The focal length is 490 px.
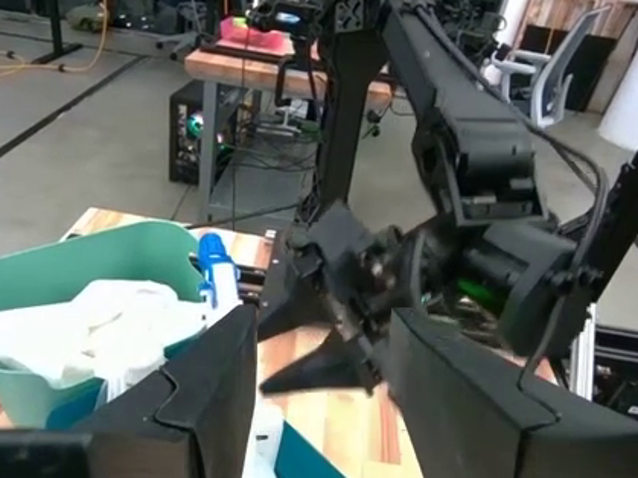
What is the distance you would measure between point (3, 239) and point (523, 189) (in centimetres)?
232.0

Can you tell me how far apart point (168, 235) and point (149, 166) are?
2397 mm

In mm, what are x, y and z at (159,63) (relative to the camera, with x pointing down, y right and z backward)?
(-1717, -1565, -4721)

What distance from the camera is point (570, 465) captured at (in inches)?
2.06

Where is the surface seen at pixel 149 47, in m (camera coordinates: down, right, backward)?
(-1.976, -1.751, -4.991)

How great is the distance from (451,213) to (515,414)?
0.28 metres

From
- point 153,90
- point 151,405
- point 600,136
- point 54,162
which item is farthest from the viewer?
point 600,136

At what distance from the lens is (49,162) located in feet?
9.00

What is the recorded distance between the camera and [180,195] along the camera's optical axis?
264.4 centimetres

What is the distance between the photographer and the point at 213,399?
63 mm

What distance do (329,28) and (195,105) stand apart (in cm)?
215.7

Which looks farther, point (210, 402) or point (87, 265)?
point (87, 265)

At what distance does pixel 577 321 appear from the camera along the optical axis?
32.2 cm

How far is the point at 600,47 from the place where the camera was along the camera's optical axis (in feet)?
15.69

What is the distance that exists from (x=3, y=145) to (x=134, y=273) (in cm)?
277.9

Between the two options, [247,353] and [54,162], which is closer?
[247,353]

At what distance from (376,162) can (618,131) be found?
2.52m

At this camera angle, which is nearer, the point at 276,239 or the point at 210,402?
the point at 210,402

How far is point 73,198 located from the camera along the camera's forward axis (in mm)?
2453

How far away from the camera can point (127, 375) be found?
0.32 m

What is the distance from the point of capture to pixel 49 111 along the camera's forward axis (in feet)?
10.90

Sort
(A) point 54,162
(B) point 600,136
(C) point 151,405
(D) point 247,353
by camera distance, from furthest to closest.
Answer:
(B) point 600,136 > (A) point 54,162 > (D) point 247,353 > (C) point 151,405

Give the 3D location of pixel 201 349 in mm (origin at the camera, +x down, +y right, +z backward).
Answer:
(18, -19, -80)
